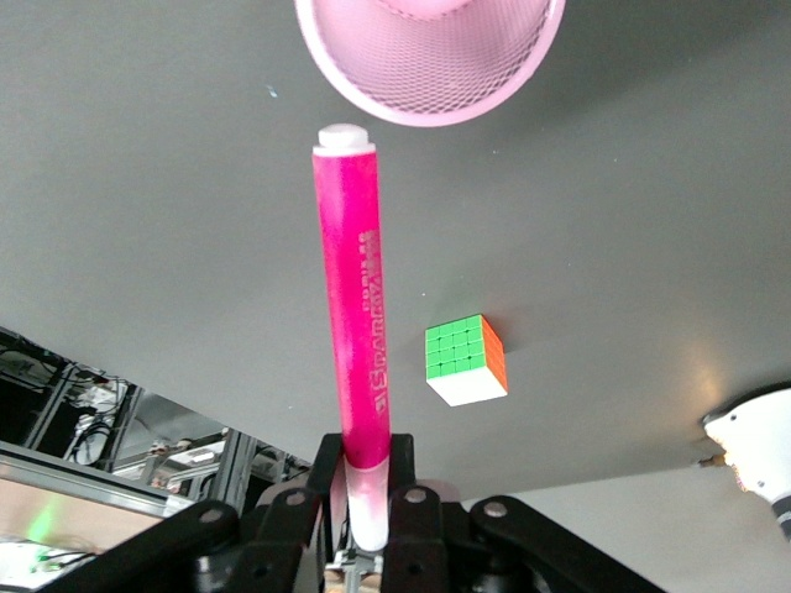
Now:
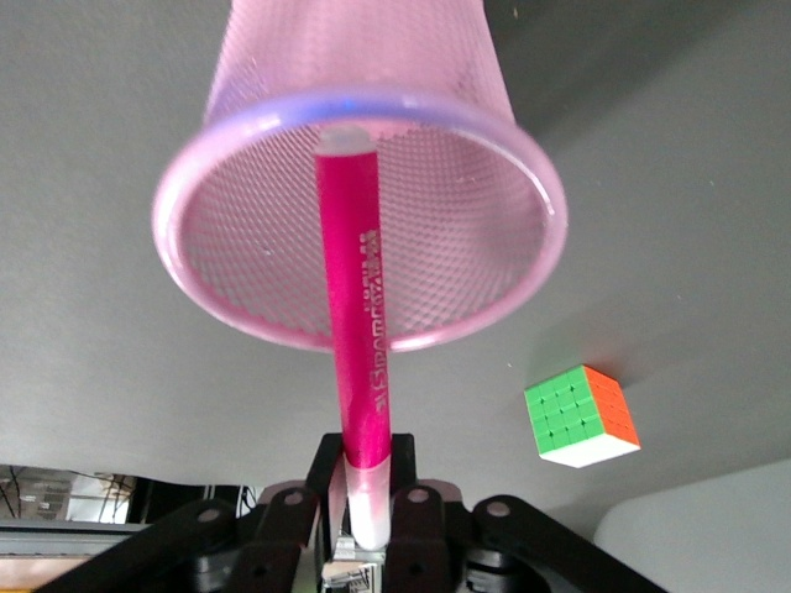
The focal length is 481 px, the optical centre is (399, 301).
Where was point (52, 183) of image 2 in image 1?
out of view
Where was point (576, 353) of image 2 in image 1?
[477, 301]
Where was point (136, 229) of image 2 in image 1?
[168, 27]
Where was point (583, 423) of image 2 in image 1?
[470, 357]
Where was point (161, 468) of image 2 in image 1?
[45, 330]
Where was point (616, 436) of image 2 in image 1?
[492, 374]
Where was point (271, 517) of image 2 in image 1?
on the gripper
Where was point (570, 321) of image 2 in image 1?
[484, 261]
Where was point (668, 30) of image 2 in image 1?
[617, 18]
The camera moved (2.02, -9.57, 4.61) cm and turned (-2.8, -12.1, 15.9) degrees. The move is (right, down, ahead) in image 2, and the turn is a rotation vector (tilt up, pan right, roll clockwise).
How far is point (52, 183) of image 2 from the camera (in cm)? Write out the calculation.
Match in image 1: out of view, so can't triangulate
Estimated depth ≈ 20.8 cm
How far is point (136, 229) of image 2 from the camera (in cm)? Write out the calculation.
Match in image 1: (168, 27)
Lens distortion: small
With the camera's turn undone = (168, 27) rotated by (2.8, 12.1, -15.9) degrees = (215, 78)
Shift in y = 78 − 229 = -151 px
Pixels from centre = 78 − 301 = -223 px
Depth = (focal length × move down − pixels from centre × move ahead) / shift = (481 × (-9.57) − (-223) × 4.61) / (-151) = (-4603.17 − (-1028.03)) / (-151) = -3575.14 / (-151) = 23.7 cm
